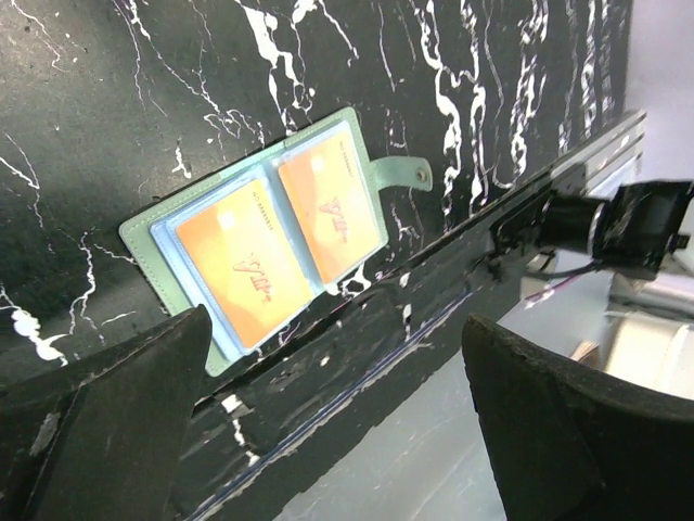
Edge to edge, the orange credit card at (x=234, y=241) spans 5.3 cm.
